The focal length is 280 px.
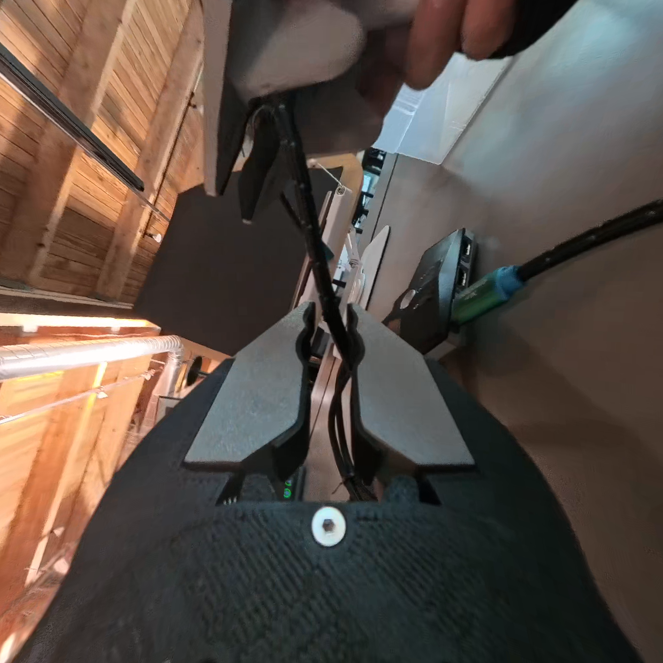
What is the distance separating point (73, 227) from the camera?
310.4cm

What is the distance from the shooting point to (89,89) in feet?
8.401

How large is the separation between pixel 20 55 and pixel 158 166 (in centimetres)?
164.6

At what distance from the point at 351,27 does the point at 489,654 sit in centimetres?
15.6

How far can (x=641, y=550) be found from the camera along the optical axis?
0.069 m

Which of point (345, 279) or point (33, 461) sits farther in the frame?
point (33, 461)

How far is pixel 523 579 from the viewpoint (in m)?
0.044

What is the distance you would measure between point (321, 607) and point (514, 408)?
10.9 cm

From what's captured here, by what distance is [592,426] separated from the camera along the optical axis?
8.8 centimetres

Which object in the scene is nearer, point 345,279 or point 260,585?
point 260,585

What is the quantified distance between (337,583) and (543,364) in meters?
0.109

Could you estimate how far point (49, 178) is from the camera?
8.275ft

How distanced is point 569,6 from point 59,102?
3336 millimetres

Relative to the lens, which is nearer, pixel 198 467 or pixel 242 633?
pixel 242 633

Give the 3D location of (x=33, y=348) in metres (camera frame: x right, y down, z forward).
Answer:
(-2.355, 0.131, 2.233)

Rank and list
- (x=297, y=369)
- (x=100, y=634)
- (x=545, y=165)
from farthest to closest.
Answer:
(x=545, y=165) → (x=297, y=369) → (x=100, y=634)

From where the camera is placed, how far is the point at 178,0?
357.1cm

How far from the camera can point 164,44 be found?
359.6 centimetres

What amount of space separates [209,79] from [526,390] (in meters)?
0.171

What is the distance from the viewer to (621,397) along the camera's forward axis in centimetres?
8.2

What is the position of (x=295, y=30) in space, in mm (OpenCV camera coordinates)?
(-13, -107, 99)

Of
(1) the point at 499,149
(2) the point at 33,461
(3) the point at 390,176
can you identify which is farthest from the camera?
(2) the point at 33,461

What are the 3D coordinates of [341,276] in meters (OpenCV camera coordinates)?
(0.027, -0.134, 0.679)
